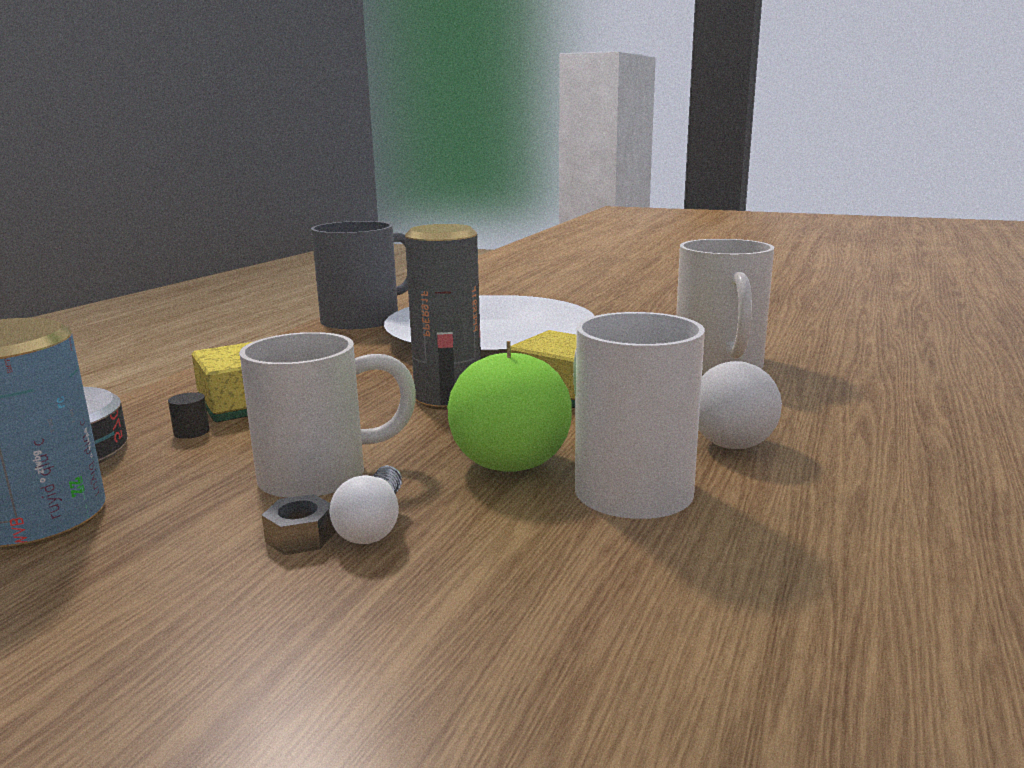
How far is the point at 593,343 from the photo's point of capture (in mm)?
430

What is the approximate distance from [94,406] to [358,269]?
0.34 meters

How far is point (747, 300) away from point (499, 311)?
0.31 m

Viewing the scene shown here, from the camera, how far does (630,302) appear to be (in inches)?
36.58

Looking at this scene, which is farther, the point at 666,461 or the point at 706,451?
the point at 706,451

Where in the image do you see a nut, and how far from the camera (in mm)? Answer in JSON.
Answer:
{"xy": [298, 530], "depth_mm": 416}

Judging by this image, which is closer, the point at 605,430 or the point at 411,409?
the point at 605,430

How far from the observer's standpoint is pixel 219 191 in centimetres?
486.4

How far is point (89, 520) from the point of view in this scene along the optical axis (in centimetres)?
45.2

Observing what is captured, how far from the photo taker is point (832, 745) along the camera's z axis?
0.951 feet

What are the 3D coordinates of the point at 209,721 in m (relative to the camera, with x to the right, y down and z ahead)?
(-0.115, 0.128, 0.306)

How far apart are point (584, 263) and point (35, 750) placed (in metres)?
0.96

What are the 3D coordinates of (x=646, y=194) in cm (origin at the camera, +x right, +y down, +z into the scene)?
(61.4, -86.5, 367.6)

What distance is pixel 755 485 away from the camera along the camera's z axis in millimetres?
485

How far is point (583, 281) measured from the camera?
1.04m

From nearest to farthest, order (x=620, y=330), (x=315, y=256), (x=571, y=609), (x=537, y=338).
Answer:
1. (x=571, y=609)
2. (x=620, y=330)
3. (x=537, y=338)
4. (x=315, y=256)

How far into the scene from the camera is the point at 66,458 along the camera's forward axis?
16.98 inches

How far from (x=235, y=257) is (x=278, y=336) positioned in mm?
4870

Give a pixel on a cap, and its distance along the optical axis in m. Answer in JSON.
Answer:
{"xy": [188, 415], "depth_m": 0.563}
